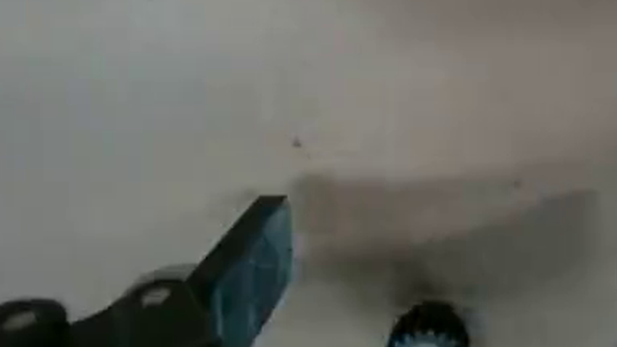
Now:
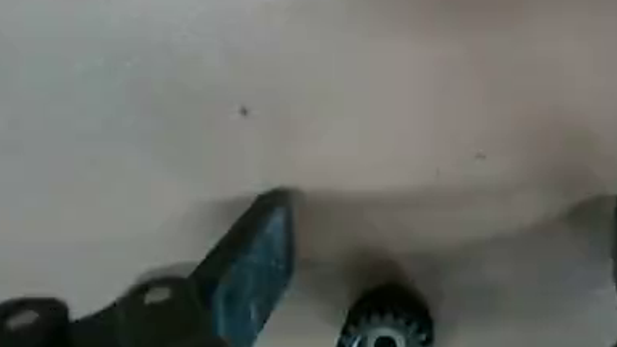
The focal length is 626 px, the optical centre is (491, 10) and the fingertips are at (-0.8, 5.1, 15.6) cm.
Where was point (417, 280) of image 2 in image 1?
[454, 297]
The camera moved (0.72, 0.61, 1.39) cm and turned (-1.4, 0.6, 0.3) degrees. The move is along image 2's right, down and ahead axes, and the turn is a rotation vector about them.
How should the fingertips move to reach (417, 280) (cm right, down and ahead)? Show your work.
Match in image 1: (454, 297)
Lens distortion: small
Without the rotation = (454, 297) rotated by (1.4, -0.6, -0.3) degrees = (449, 279)
Disparity in x = 449 - 417 = 32 px
Pixels from centre = 449 - 491 = -42 px
Depth = (focal length * move right - pixels from centre * move ahead) / disparity = (626 * 0.72 - (-42) * 1.39) / 32 = (450.72 - (-58.38)) / 32 = 509.1 / 32 = 15.9 cm
Right of the camera = (x - centre x) * depth / focal length = (417 - 491) * 15.9 / 626 = -1.9 cm
Down from the camera = (y - centre y) * depth / focal length = (280 - 10) * 15.9 / 626 = 6.9 cm
Offset = (right, down, depth) - fingertips = (-1.9, 6.9, 15.9) - (-0.8, 5.1, 15.6) = (-1.1, 1.8, 0.3) cm
Between the fingers? no
